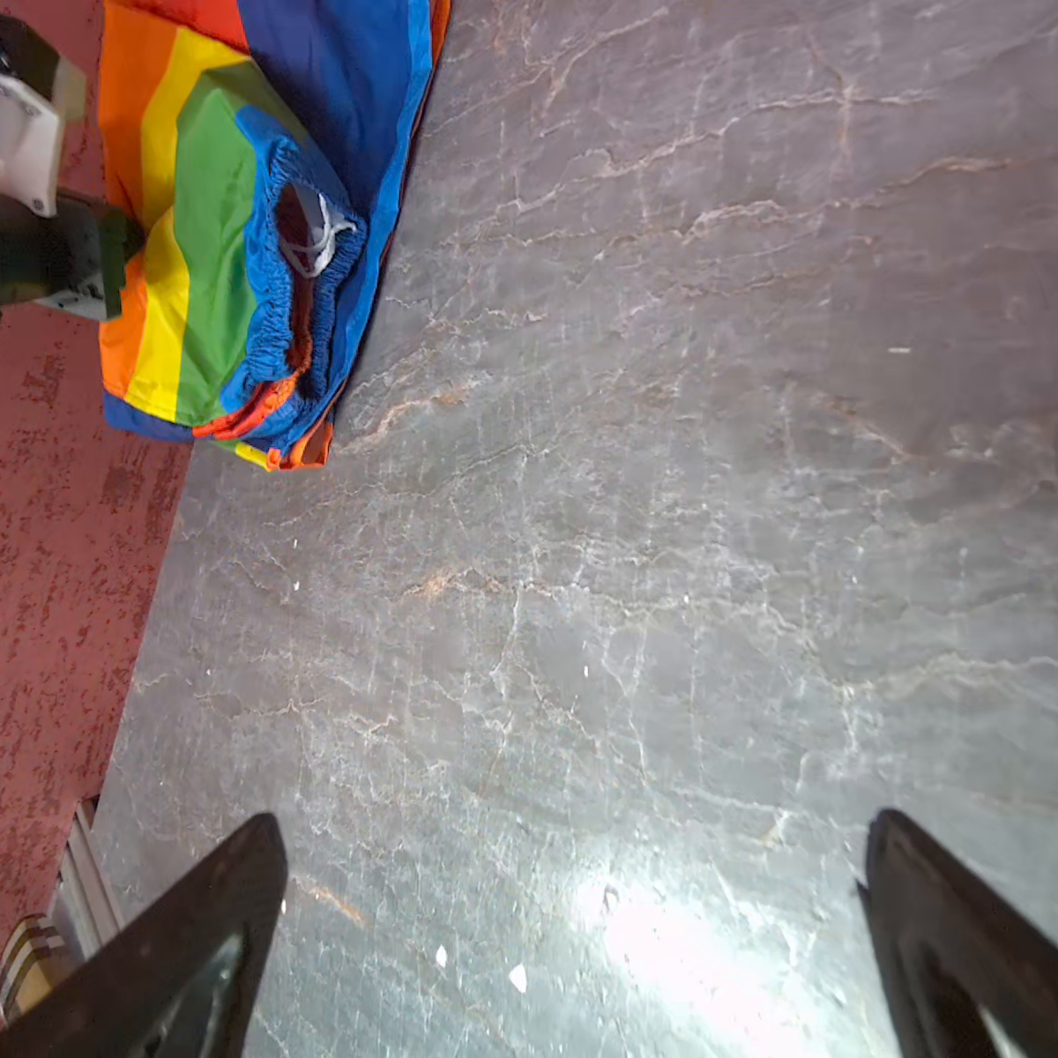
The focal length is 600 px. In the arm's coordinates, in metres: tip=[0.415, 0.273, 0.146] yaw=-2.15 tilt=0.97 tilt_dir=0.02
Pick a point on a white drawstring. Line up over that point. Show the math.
White drawstring: at (325, 258)
Where the gripper would land: (815, 773)
Error right in the picture ≈ -0.255 m
Error up in the picture ≈ 0.277 m
Picture right, in the arm's axes = (cos(yaw), sin(yaw)) = (cos(-2.15), sin(-2.15)) = (-0.547, -0.837)
Picture up, in the arm's axes = (-sin(yaw), cos(yaw)) = (0.837, -0.547)
Move = error right × picture right + error up × picture up = -0.255 × (-0.547, -0.837) + 0.277 × (0.837, -0.547) = (0.371, 0.062) m
Target = tip + move = (0.415, 0.273) + (0.371, 0.062) = (0.786, 0.335) m
Distance to move = √(0.371² + 0.062²) = 0.376 m
Lined up to begin with (within 0.02 m)? 0.376 ≥ 0.02, so no
